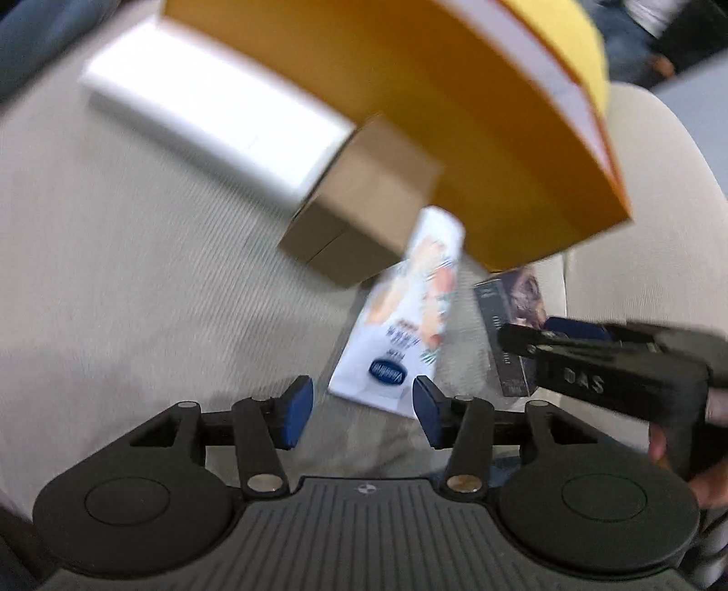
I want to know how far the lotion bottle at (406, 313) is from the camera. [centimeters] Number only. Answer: 19.9
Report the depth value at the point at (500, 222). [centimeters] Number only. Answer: 20.9
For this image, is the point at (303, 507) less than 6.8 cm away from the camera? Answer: yes
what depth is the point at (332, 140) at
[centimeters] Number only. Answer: 18.3
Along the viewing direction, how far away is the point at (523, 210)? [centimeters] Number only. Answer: 19.0
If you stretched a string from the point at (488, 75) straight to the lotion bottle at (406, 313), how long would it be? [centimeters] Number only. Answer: 13.6
